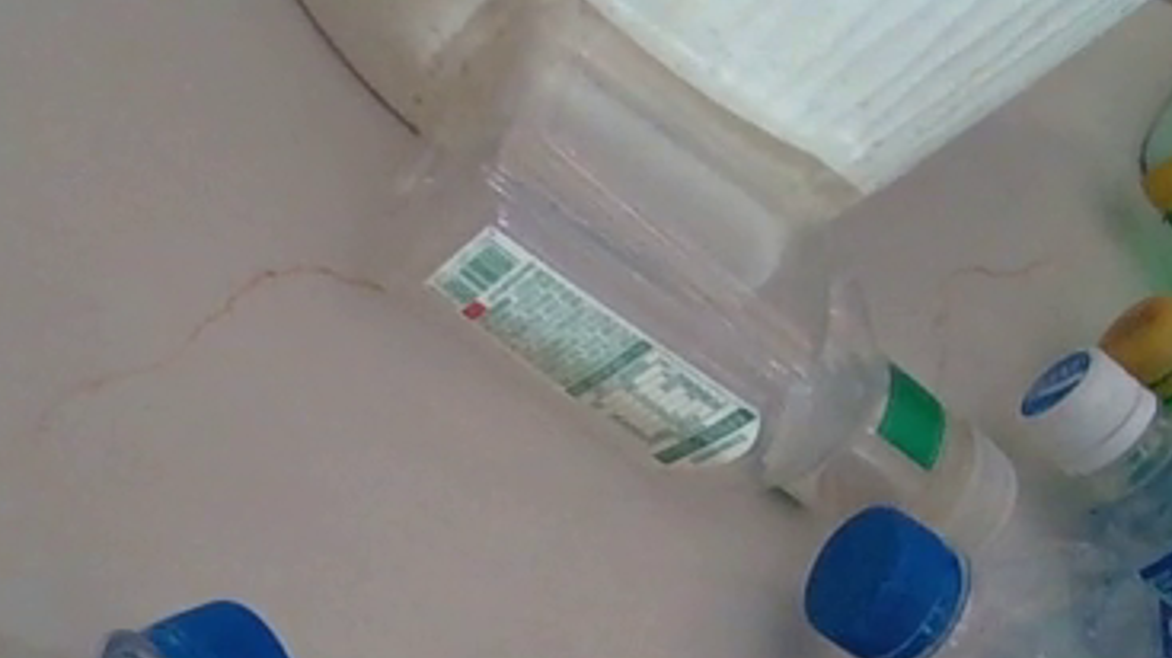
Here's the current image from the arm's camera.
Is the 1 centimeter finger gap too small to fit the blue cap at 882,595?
yes
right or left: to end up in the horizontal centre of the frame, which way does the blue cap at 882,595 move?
left
